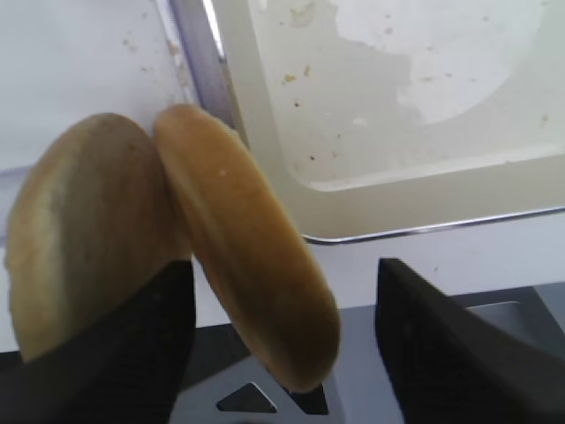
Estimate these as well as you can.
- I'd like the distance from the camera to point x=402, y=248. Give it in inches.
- The depth is 8.0 in.
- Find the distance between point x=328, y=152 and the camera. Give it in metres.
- Somewhere near 0.176 m.
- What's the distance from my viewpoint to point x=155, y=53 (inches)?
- It's 6.3 in away.
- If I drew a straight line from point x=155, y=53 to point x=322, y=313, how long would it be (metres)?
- Best guess: 0.114 m.
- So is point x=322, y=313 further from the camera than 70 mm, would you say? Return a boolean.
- True
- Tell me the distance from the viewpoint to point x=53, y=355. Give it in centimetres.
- I'd say 7.2 cm.
